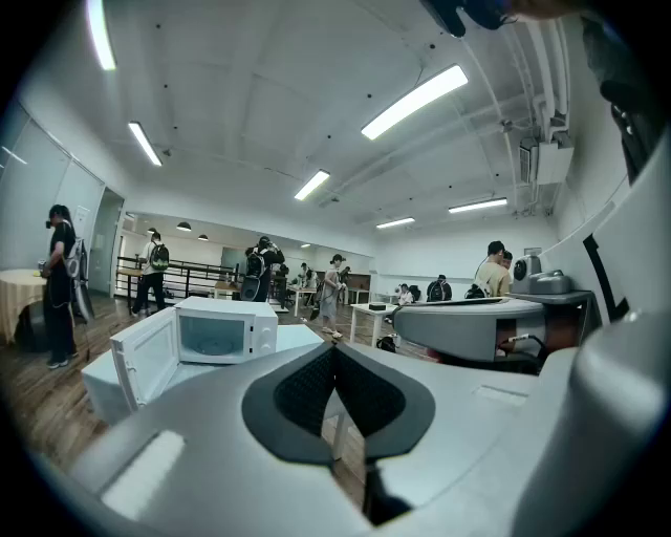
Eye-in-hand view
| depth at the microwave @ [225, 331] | 68 centimetres |
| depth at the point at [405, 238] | 554 centimetres |
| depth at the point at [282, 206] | 405 centimetres |
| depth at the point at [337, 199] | 327 centimetres |
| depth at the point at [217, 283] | 283 centimetres |
